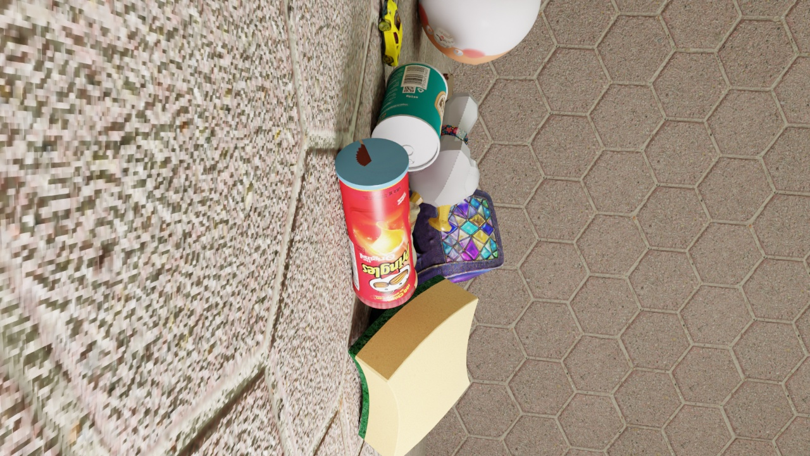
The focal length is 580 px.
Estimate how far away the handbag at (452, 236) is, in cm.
124.1
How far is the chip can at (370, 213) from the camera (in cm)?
70.3
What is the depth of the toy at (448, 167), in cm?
108.4
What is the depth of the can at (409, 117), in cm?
88.2
